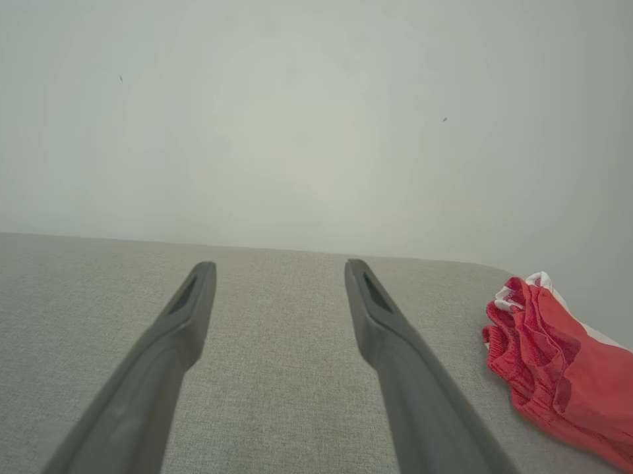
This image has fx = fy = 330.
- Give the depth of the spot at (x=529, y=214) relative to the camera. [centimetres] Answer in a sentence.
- The spot at (x=529, y=214) sits 62.7 centimetres from the camera.
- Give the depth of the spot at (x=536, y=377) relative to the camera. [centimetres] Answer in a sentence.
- The spot at (x=536, y=377) sits 24.1 centimetres from the camera.
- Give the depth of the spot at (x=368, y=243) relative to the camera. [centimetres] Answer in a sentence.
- The spot at (x=368, y=243) sits 65.0 centimetres from the camera.
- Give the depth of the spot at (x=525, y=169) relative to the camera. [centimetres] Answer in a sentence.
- The spot at (x=525, y=169) sits 60.1 centimetres from the camera.
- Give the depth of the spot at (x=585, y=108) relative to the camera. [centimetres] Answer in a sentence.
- The spot at (x=585, y=108) sits 56.6 centimetres from the camera.
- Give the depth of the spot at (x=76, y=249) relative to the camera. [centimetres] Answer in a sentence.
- The spot at (x=76, y=249) sits 42.7 centimetres from the camera.
